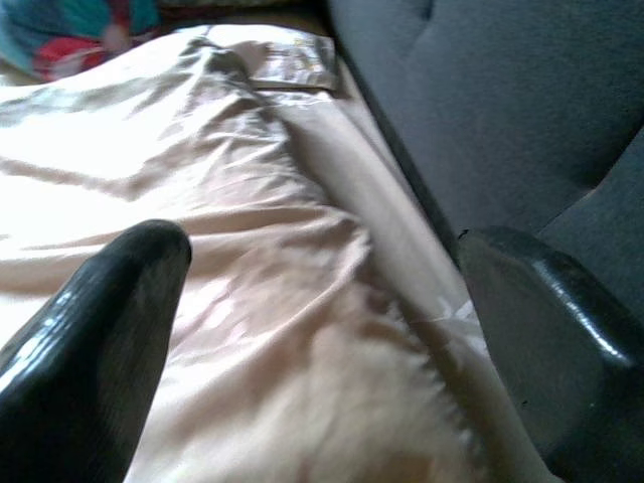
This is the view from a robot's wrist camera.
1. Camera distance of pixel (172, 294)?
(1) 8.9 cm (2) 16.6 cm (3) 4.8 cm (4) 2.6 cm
1
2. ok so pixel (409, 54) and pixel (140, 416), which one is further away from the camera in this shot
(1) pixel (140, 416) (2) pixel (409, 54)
2
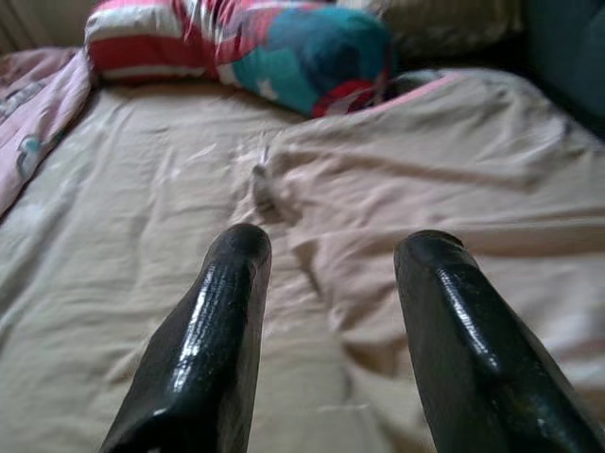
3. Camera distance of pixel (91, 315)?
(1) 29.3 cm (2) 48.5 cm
2
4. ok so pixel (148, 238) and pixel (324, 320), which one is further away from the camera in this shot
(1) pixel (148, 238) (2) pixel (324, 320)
1
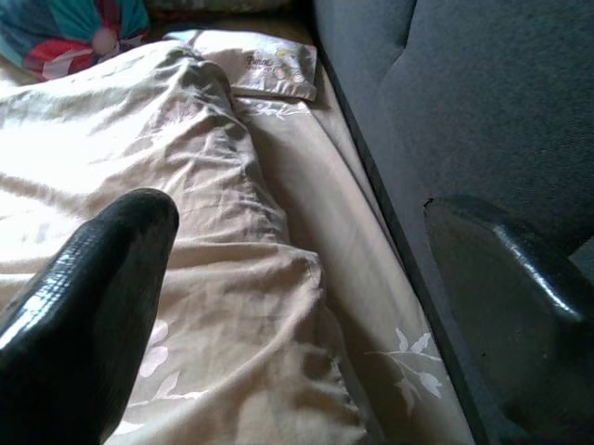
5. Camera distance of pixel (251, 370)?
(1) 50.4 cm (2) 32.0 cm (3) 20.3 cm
3
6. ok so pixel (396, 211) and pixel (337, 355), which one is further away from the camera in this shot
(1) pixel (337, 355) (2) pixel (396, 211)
2
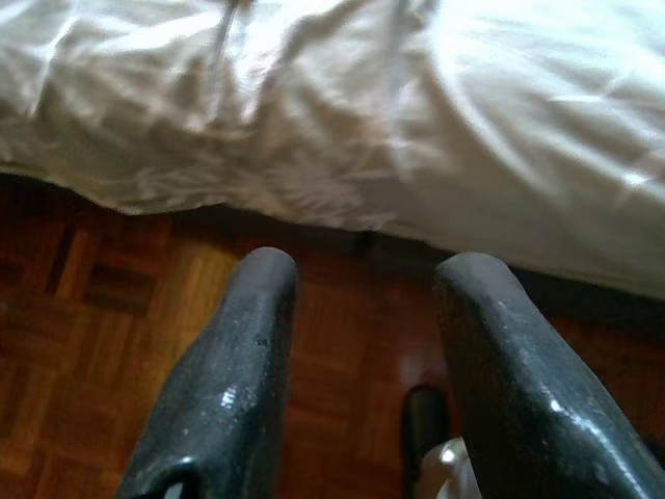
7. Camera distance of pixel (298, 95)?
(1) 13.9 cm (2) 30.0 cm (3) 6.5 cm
2
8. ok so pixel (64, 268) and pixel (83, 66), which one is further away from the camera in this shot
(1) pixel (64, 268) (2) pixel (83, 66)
1
